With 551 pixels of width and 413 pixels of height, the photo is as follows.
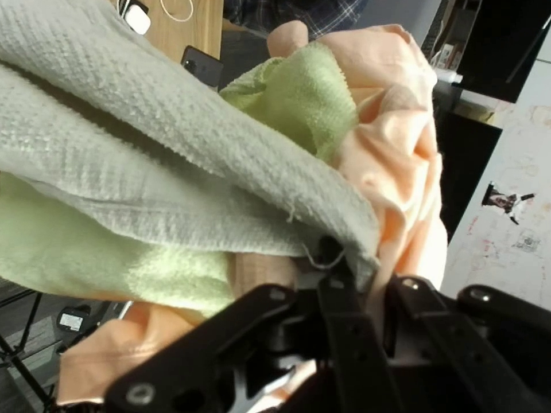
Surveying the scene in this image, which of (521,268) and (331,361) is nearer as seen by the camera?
(331,361)

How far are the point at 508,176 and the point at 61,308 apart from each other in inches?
107.16

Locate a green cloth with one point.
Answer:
(88, 258)

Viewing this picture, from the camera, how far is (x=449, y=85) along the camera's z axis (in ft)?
8.896

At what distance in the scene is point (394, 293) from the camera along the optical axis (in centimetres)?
12.5

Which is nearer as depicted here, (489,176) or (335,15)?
(335,15)

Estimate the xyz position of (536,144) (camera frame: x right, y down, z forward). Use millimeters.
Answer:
(1581, -377, 2558)

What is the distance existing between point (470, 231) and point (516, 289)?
18.90 inches

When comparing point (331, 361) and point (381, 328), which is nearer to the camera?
point (331, 361)

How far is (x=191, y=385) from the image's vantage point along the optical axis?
0.086m

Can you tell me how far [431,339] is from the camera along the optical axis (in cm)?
9.5

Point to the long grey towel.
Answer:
[179,121]

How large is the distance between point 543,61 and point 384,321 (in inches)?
114.34

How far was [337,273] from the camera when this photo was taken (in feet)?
0.434

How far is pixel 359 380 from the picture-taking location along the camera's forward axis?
0.080 m

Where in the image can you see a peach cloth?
[395, 160]

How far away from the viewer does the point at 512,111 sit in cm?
259.1

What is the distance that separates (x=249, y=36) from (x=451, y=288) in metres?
2.231

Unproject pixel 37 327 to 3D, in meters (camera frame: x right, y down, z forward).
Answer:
(-1.167, 0.594, 2.050)

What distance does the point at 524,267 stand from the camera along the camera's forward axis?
2769mm
